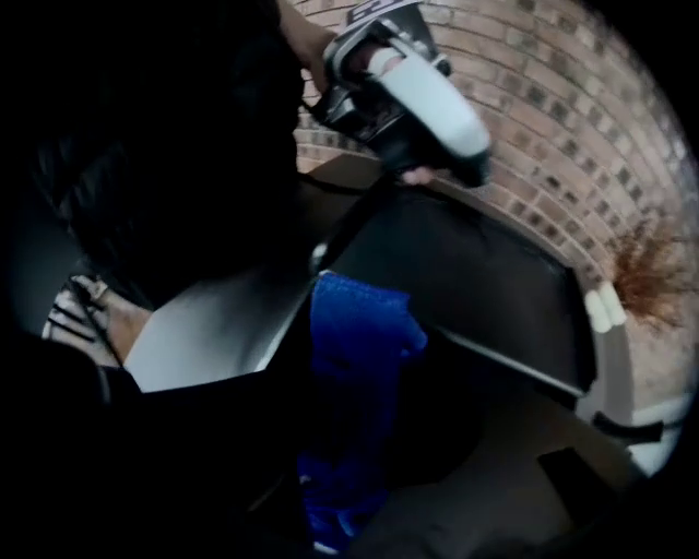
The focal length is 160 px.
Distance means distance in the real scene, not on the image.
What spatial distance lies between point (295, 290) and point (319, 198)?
18.2cm

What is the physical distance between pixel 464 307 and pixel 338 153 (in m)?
0.68

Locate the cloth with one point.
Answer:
(352,318)

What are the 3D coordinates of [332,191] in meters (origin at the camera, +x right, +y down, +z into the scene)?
(-0.033, -0.159, 0.285)

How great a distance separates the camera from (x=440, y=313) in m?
0.09

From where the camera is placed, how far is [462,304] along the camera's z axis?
90 millimetres

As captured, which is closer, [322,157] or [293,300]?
[293,300]

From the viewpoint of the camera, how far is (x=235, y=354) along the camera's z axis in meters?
0.14

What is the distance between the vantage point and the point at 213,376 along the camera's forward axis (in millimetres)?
124

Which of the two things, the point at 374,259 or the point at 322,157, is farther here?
the point at 322,157

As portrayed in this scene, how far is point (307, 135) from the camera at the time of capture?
0.53 meters

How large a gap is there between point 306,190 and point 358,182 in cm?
10.4

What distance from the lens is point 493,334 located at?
0.08 metres

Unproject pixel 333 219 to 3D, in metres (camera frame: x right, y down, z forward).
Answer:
(-0.025, -0.087, 0.241)

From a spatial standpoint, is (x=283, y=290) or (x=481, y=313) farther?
(x=283, y=290)

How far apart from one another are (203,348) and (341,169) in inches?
15.86

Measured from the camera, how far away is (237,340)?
145 millimetres

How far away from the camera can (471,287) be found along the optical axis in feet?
0.31

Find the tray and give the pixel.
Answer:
(482,273)
